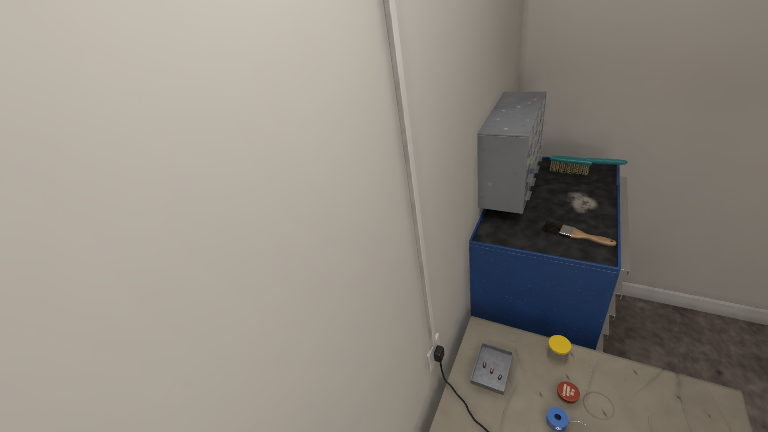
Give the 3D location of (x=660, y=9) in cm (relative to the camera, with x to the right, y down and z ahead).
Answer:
(104.1, -77.7, 134.0)

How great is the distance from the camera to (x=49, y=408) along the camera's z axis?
0.247m

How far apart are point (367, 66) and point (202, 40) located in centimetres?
27.5

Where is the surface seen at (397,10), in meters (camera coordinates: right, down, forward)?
(0.022, -0.339, 0.587)

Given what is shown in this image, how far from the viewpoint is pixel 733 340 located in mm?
1802

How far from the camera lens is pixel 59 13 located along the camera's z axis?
0.221 m

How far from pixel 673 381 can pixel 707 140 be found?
3.506 ft

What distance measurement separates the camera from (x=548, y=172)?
1.564 metres

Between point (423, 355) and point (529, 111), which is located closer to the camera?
point (423, 355)

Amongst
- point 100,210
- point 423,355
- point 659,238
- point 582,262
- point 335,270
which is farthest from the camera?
point 659,238

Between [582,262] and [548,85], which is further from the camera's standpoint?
[548,85]

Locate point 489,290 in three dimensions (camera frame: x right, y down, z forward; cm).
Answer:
(40.5, 28.6, 136.5)

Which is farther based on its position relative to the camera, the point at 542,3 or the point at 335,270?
the point at 542,3

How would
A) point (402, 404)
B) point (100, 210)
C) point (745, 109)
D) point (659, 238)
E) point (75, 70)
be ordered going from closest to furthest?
point (75, 70) < point (100, 210) < point (402, 404) < point (745, 109) < point (659, 238)

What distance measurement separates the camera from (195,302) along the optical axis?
0.336m

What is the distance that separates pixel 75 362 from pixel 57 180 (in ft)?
0.431

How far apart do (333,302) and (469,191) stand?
0.769 m

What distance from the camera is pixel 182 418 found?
1.122 feet

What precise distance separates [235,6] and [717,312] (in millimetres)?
2604

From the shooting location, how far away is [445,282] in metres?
1.098

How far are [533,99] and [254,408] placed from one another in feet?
4.329

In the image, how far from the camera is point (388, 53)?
22.93 inches

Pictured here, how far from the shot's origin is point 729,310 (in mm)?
1882
